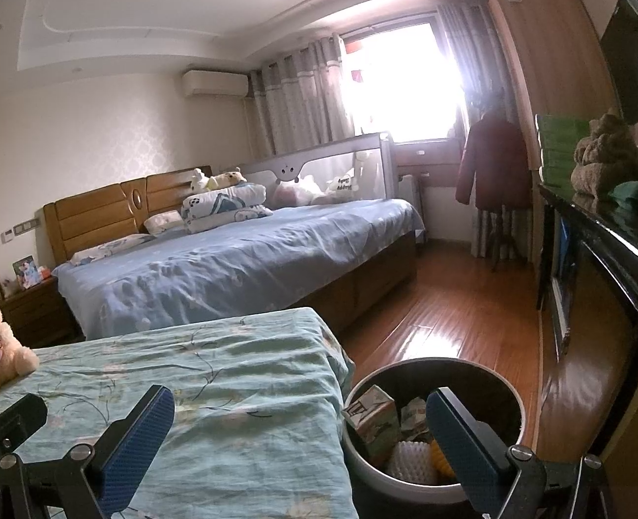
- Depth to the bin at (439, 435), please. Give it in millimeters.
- About 82mm from the camera.
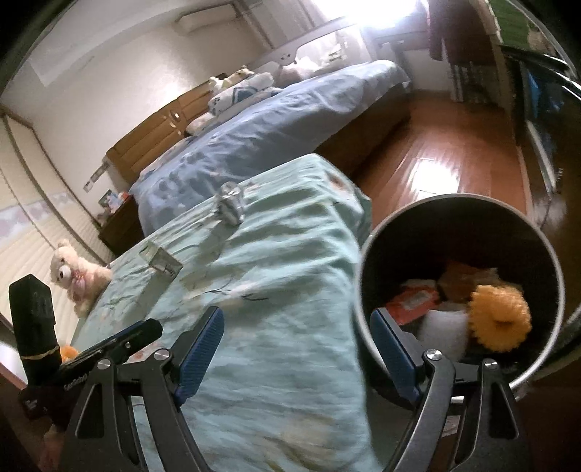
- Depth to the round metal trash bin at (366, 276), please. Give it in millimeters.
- About 171mm from the camera.
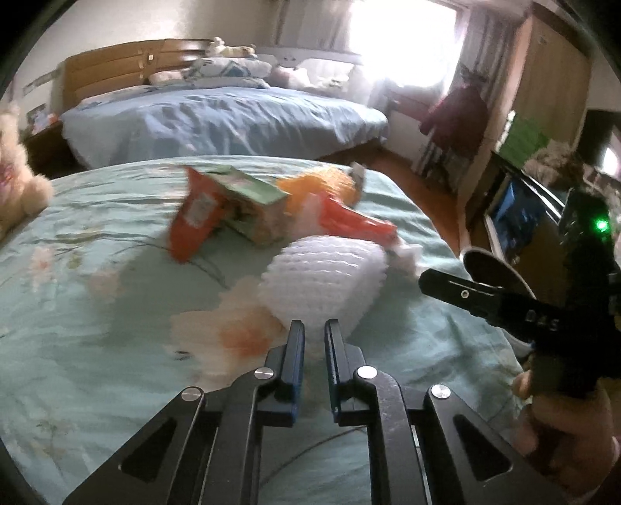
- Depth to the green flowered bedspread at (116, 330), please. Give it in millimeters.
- About 122mm from the camera.
